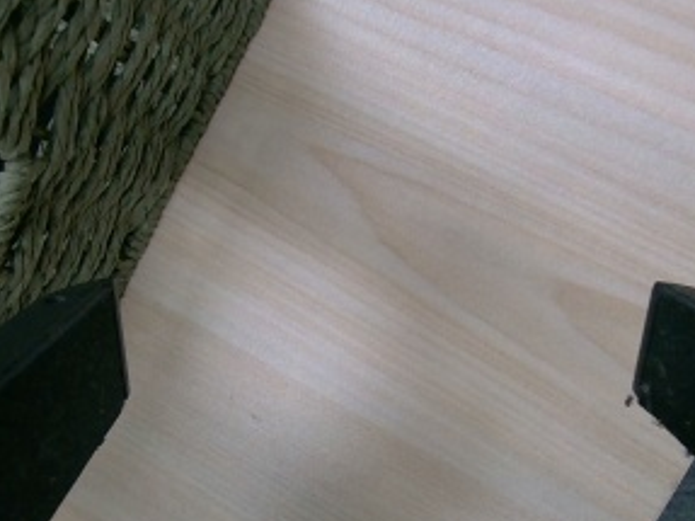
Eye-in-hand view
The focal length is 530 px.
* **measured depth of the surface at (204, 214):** 17.6 cm
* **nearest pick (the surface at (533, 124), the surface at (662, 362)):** the surface at (662, 362)
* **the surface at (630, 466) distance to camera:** 16.2 cm
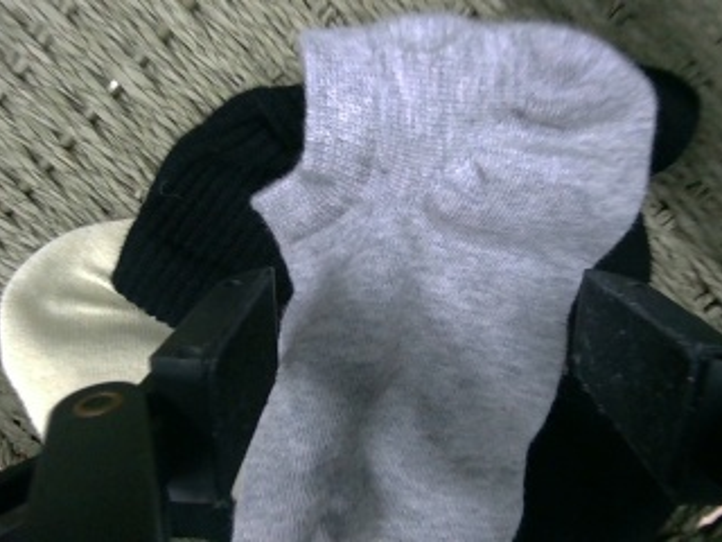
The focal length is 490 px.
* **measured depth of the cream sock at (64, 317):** 12.4 cm
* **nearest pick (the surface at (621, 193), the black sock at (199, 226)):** the surface at (621, 193)
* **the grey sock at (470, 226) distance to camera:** 8.4 cm
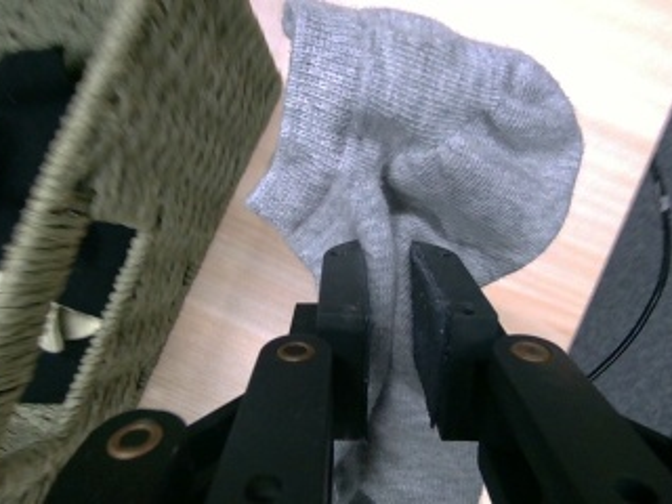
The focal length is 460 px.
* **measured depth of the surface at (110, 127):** 11.9 cm
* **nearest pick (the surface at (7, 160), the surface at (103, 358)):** the surface at (103, 358)
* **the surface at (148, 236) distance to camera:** 16.1 cm
